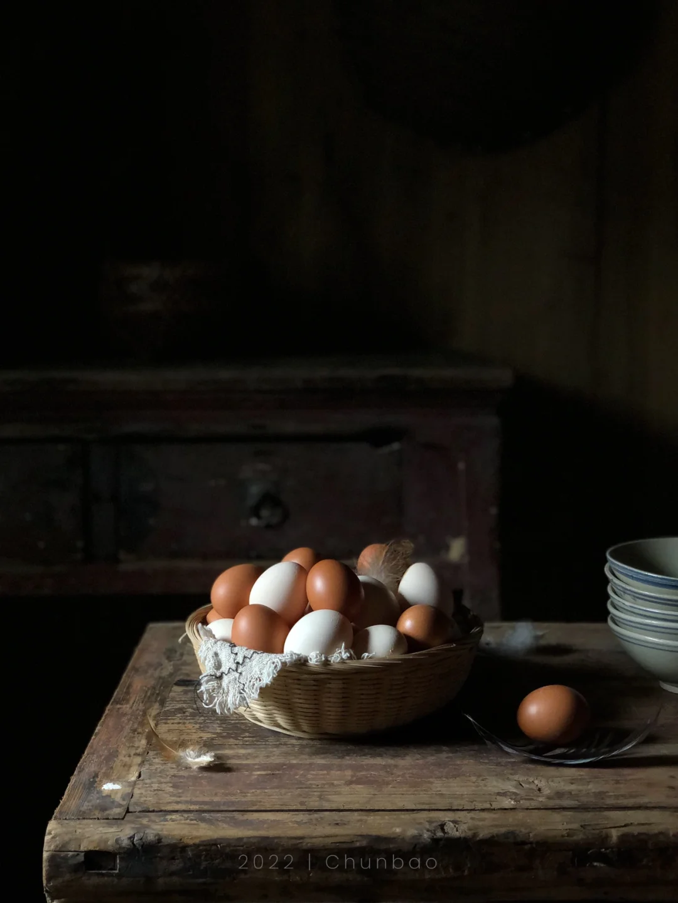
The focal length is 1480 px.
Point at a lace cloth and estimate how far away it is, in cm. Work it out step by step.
Pixel: (245, 671)
Edge pixels: (199, 680), (351, 653)
Span in pixels = sqrt((351 - 199)**2 + (680 - 653)**2) = 154 px
Physical span ~ 12.3 cm
Distance from the camera = focal length * physical span / span in pixels = 1480 * 12.3 / 154 = 118.2 cm
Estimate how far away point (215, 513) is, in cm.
180.0
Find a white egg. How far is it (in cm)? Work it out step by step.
Pixel: (319, 633)
Edge pixels: (285, 641), (351, 627)
Span in pixels = sqrt((351 - 285)**2 + (641 - 627)**2) = 67 px
Physical span ~ 5.4 cm
Distance from the camera = focal length * physical span / span in pixels = 1480 * 5.4 / 67 = 119.3 cm
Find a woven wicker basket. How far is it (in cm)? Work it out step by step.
Pixel: (356, 689)
Edge pixels: (202, 667), (465, 678)
Span in pixels = sqrt((465 - 202)**2 + (678 - 667)**2) = 263 px
Physical span ~ 21.2 cm
Distance from the camera = focal length * physical span / span in pixels = 1480 * 21.2 / 263 = 119.3 cm
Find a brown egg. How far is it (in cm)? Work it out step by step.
Pixel: (554, 714)
Edge pixels: (517, 716), (589, 713)
Span in pixels = sqrt((589 - 517)**2 + (716 - 713)**2) = 72 px
Physical span ~ 5.9 cm
Distance from the camera = focal length * physical span / span in pixels = 1480 * 5.9 / 72 = 121.3 cm
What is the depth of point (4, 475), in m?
1.789
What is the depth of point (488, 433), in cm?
177.5
